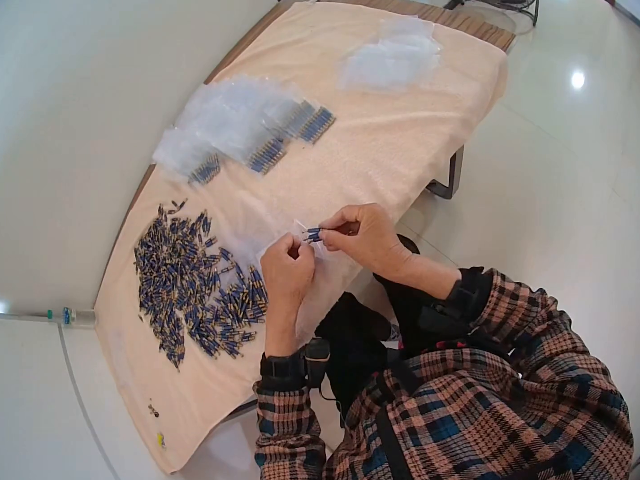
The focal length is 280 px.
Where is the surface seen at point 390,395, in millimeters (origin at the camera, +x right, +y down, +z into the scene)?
(112, 244, 375)

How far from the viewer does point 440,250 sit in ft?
3.515

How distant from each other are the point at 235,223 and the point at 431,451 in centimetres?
46.5

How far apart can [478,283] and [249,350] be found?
14.69 inches

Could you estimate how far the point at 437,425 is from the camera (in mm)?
210

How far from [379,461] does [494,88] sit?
0.563 m

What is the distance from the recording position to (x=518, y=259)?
2.803ft

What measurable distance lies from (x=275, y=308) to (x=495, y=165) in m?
1.081

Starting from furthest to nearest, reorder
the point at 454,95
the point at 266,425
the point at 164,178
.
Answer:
the point at 164,178
the point at 454,95
the point at 266,425

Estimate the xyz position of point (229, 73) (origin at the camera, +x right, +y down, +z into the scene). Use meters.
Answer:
(-0.230, -0.433, 0.590)

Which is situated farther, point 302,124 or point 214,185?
point 214,185

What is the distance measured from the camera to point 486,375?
26.9cm

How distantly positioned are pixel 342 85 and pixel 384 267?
0.344 meters

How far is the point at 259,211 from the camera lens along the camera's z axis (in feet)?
1.560

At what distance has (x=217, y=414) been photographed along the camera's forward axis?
0.447m

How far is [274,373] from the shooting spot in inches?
12.72

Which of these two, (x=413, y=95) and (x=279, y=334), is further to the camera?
(x=413, y=95)

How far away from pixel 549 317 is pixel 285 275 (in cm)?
33.9

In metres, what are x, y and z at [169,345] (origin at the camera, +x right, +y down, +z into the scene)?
(-0.346, 0.236, 0.530)

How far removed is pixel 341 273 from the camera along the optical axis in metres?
0.397

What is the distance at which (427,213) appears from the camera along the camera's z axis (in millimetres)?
1111

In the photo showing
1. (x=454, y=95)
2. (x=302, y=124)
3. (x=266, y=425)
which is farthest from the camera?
(x=302, y=124)
